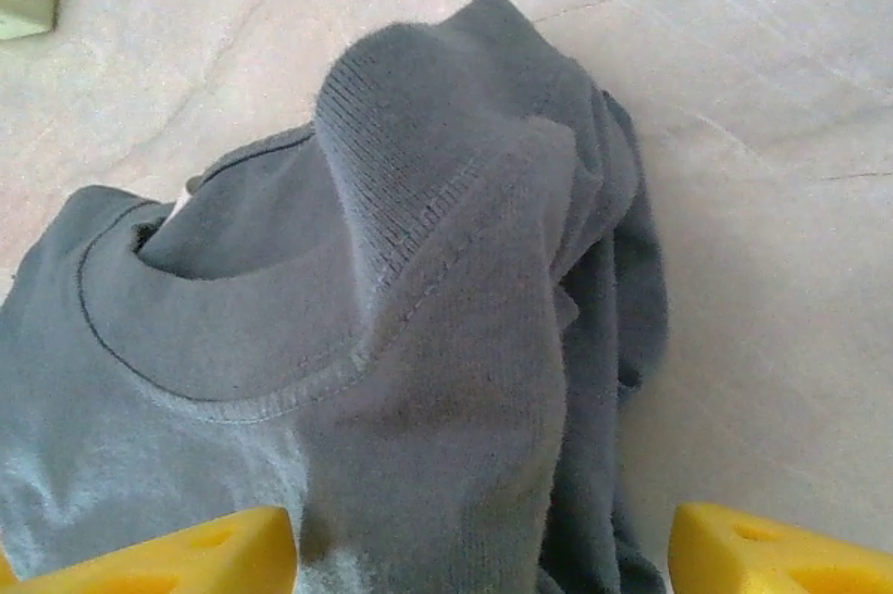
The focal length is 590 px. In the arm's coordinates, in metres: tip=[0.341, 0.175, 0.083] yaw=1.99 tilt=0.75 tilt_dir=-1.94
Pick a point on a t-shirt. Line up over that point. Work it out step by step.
T-shirt: pixel (420, 375)
Going straight down, the gripper lands at: (480, 536)
Offset right in the image ≈ -0.002 m
Offset up in the image ≈ 0.026 m
Image right, in the arm's axes = (cos(yaw), sin(yaw)) = (cos(1.99), sin(1.99)) = (-0.407, 0.913)
Image up, in the arm's axes = (-sin(yaw), cos(yaw)) = (-0.913, -0.407)
Move = offset right × image right + offset up × image up = -0.002 × (-0.407, 0.913) + 0.026 × (-0.913, -0.407) = (-0.023, -0.012) m
Goal = tip + move = (0.341, 0.175) + (-0.023, -0.012) = (0.318, 0.163) m
Distance to move = √((-0.023)² + (-0.012)²) = 0.026 m
Lined up to begin with (within 0.02 m)? 0.026 ≥ 0.02, so no
